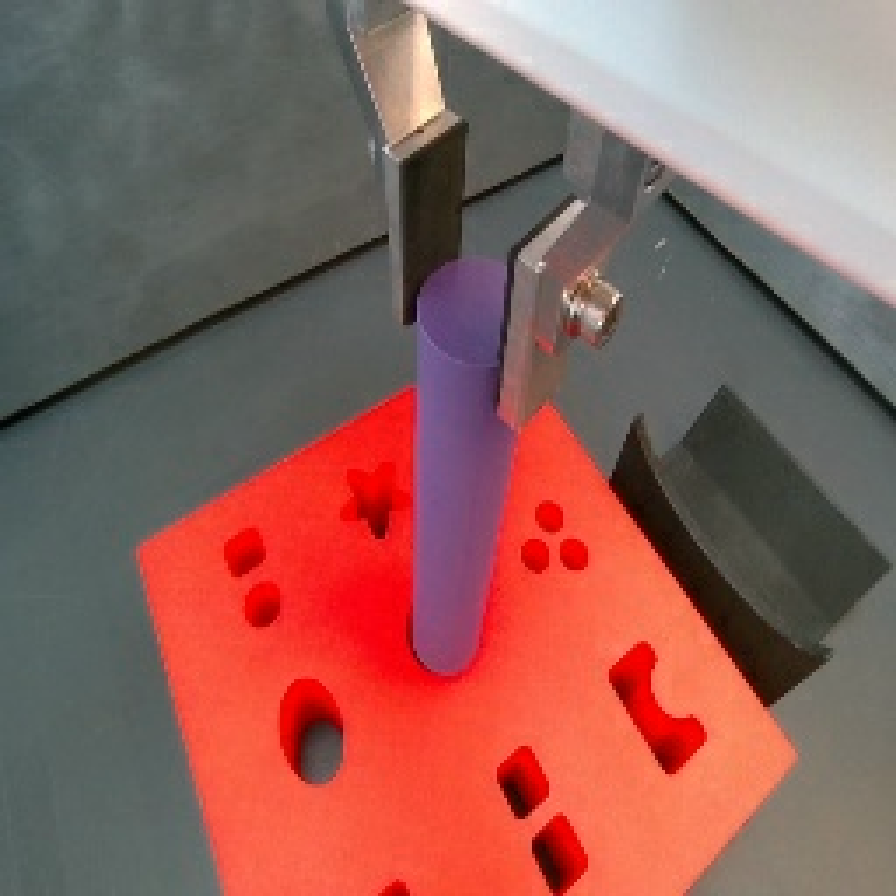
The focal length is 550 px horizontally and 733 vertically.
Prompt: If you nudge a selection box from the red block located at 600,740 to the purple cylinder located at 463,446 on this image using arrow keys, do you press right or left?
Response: left

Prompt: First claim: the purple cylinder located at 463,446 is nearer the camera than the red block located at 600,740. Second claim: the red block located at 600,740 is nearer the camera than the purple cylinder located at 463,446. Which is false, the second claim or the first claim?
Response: the second claim

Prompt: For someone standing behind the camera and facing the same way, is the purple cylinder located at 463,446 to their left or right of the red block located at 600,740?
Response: left

